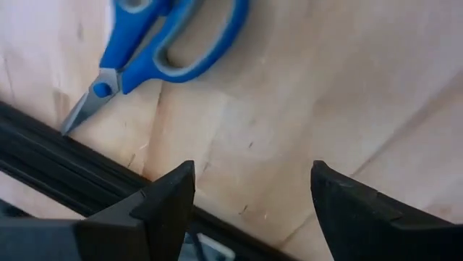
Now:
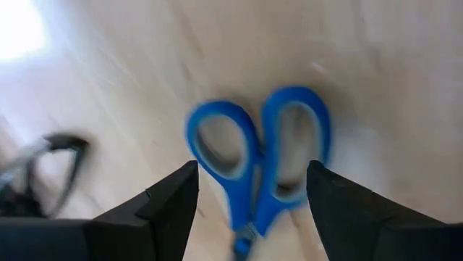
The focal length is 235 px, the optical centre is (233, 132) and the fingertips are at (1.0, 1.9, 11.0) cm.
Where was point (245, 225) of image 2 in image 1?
[114, 72]
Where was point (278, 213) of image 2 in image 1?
[151, 80]
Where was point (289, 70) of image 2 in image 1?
out of view
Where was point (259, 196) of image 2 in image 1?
[142, 51]
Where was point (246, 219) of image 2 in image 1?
[118, 65]
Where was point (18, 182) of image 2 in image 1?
out of view
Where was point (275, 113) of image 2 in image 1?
out of view
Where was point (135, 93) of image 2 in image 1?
out of view
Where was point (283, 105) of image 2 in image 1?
out of view
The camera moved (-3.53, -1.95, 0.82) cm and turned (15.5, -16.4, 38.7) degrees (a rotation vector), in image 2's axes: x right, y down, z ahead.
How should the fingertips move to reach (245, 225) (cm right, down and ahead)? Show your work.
Match in image 1: (114, 72)
Lens distortion: small
Without the rotation = (114, 72) rotated by (-15.5, 16.4, -38.7) degrees = (195, 194)
Parallax in x = 195 - 245 = -50 px
Pixels from centre = 195 - 233 = -38 px
Depth = (focal length * move right - pixels from centre * move ahead) / parallax = (235 * (-3.53) - (-38) * 0.82) / (-50) = (-829.55 - (-31.16)) / (-50) = -798.39 / (-50) = 16.0 cm
Right of the camera = (x - centre x) * depth / focal length = (245 - 233) * 16.0 / 235 = 0.8 cm
Down from the camera = (y - centre y) * depth / focal length = (225 - 132) * 16.0 / 235 = 6.3 cm
Offset = (right, down, depth) - fingertips = (0.8, 6.3, 16.0) - (1.0, 1.9, 11.0) = (-0.2, 4.4, 5.0) cm
Between the fingers? no
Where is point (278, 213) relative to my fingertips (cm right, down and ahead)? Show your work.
Match in image 1: (151, 80)
Lens distortion: small
Without the rotation = (151, 80) rotated by (-15.5, 16.4, -38.7) degrees = (224, 179)
Parallax in x = 224 - 278 = -54 px
Pixels from centre = 224 - 233 = -9 px
Depth = (focal length * move right - pixels from centre * move ahead) / parallax = (235 * (-3.53) - (-9) * 0.82) / (-54) = (-829.55 - (-7.38)) / (-54) = -822.17 / (-54) = 15.2 cm
Right of the camera = (x - centre x) * depth / focal length = (278 - 233) * 15.2 / 235 = 2.9 cm
Down from the camera = (y - centre y) * depth / focal length = (213 - 132) * 15.2 / 235 = 5.2 cm
Offset = (right, down, depth) - fingertips = (2.9, 5.2, 15.2) - (1.0, 1.9, 11.0) = (1.9, 3.3, 4.2) cm
Between the fingers? no
